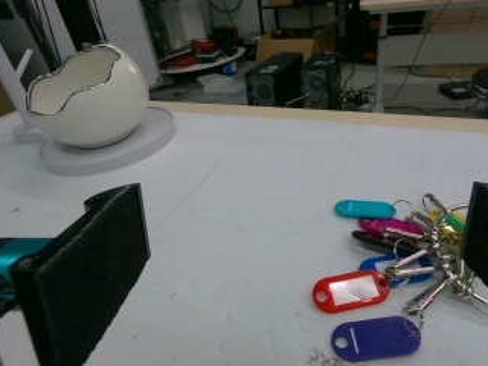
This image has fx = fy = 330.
| the white bowl span across (inches) | 5 |
